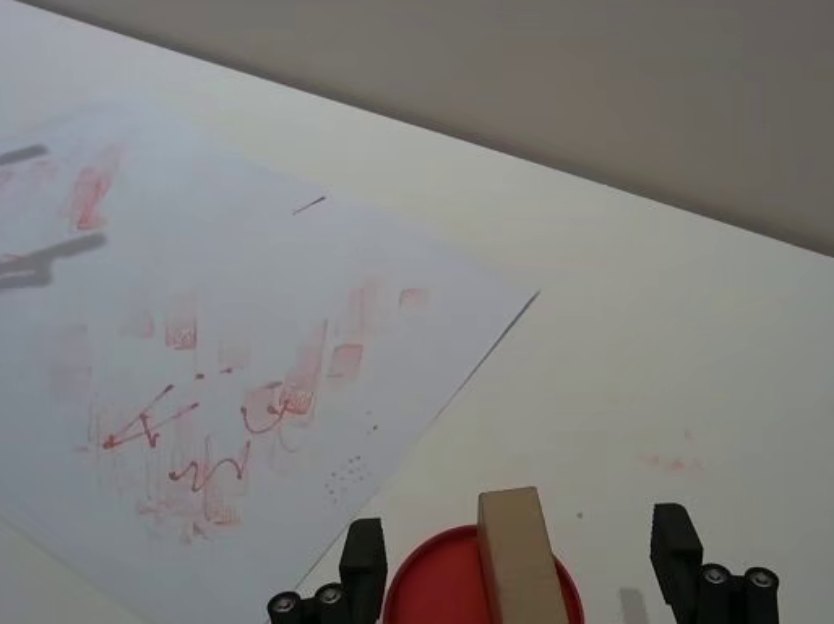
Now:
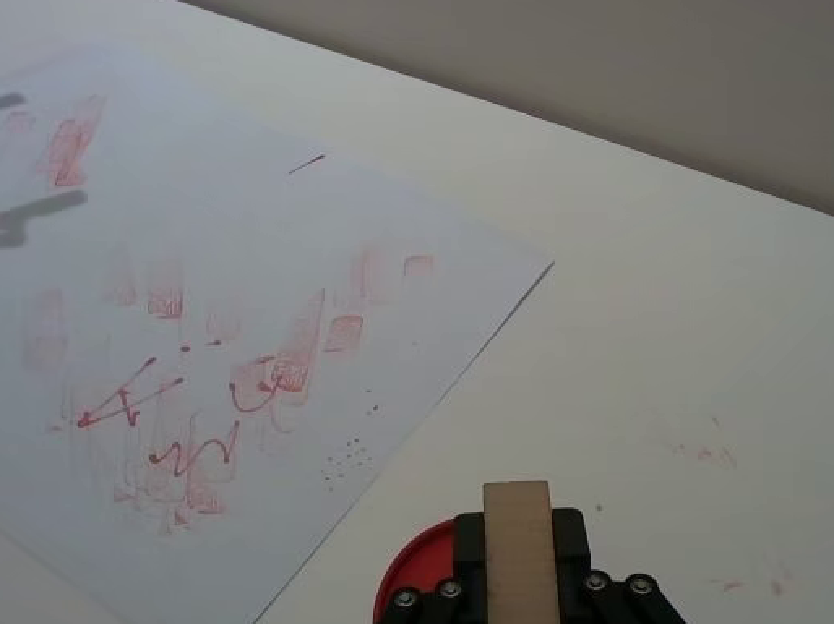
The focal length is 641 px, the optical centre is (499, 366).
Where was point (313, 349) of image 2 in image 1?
[317, 375]
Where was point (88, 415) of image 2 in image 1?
[113, 438]
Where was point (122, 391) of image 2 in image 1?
[143, 415]
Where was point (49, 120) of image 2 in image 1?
[71, 169]
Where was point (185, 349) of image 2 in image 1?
[200, 376]
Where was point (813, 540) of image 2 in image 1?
[776, 542]
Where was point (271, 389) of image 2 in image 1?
[279, 412]
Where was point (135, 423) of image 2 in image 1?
[156, 445]
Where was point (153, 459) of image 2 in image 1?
[172, 476]
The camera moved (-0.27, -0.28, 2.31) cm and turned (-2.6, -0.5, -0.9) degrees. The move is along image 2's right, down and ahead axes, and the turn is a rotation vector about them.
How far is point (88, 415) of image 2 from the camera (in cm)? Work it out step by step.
Match in image 1: (113, 438)
Lens distortion: small
With the camera's turn undone = (113, 438) rotated by (2.6, 0.5, 0.9) degrees = (121, 402)
Shift in x = 121 − 88 = 33 px
Pixels from centre = 121 − 499 = -378 px
Depth = (focal length × move right − pixels from centre × move ahead) ÷ shift = (641 × (-0.27) − (-378) × 2.31) ÷ 33 = (-173.07 − (-873.18)) ÷ 33 = 700.11 ÷ 33 = 21.2 cm
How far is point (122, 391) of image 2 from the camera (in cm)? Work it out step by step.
Match in image 1: (143, 415)
Lens distortion: small
With the camera's turn undone = (143, 415) rotated by (2.6, 0.5, 0.9) degrees = (151, 380)
Shift in x = 151 − 122 = 29 px
Pixels from centre = 151 − 499 = -348 px
Depth = (focal length × move right − pixels from centre × move ahead) ÷ shift = (641 × (-0.27) − (-348) × 2.31) ÷ 29 = (-173.07 − (-803.88)) ÷ 29 = 630.81 ÷ 29 = 21.8 cm
